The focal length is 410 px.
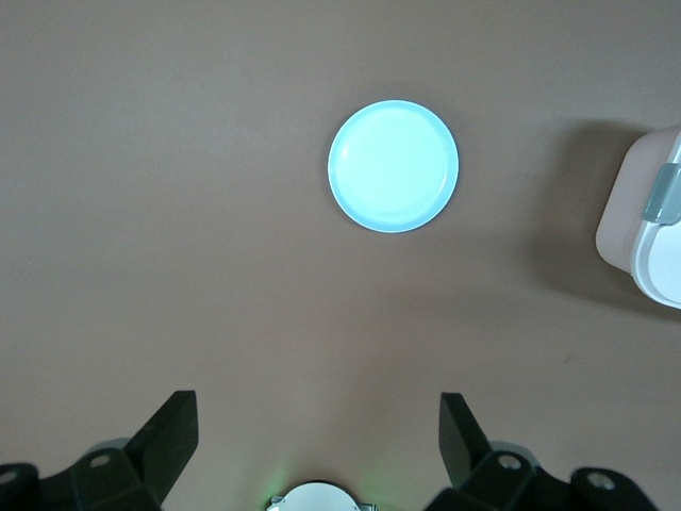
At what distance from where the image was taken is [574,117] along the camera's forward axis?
581 mm

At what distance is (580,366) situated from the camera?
65.6 centimetres

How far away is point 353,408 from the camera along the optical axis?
2.268 ft

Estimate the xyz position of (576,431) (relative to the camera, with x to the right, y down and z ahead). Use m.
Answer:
(0.386, 0.285, 0.680)

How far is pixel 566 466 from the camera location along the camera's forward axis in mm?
694

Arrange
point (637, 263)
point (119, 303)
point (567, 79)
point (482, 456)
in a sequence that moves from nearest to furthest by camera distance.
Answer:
point (482, 456) < point (637, 263) < point (567, 79) < point (119, 303)

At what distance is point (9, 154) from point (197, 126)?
30.3cm

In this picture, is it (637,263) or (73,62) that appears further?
(73,62)

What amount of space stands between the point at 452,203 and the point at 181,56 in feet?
1.475

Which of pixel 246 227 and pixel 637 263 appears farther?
pixel 246 227

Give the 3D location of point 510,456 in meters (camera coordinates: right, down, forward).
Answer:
(0.044, 0.051, 0.107)

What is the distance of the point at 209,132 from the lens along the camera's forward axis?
611mm

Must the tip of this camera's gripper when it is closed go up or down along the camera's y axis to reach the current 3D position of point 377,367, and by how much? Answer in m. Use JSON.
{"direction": "down", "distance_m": 0.114}

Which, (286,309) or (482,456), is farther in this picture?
(286,309)

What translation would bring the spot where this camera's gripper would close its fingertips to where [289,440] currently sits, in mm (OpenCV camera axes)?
(-83, 249, 546)

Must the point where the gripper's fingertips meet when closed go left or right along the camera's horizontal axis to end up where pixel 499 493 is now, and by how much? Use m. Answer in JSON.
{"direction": "right", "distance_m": 0.045}

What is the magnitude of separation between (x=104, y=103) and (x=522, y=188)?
0.633 meters

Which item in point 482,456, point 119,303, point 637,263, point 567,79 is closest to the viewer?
point 482,456

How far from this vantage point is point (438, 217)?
2.034 ft

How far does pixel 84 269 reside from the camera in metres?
0.664

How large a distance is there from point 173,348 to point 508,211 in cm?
57.7

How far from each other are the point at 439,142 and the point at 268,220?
10.97 inches

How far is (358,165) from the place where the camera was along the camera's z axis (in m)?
0.603

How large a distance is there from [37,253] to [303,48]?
533 millimetres

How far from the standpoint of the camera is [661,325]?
63.6cm

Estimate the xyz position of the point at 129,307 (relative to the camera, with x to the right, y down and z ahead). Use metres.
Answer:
(-0.353, 0.077, 0.674)

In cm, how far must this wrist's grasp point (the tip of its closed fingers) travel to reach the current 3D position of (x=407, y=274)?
48.9
